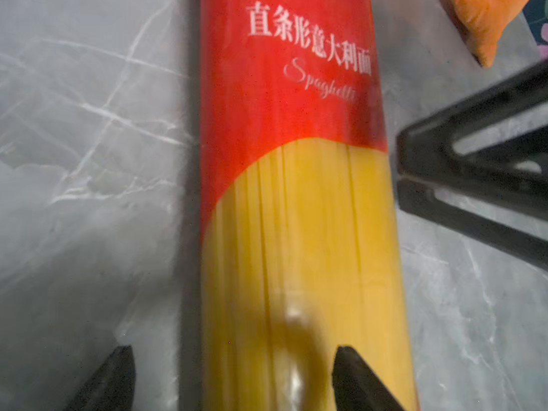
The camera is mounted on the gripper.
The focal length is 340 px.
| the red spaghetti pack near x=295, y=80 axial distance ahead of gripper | 54 millimeters |
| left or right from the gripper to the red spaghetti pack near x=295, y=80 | Right |
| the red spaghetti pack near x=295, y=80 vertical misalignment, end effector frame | Up by 64 millimeters |
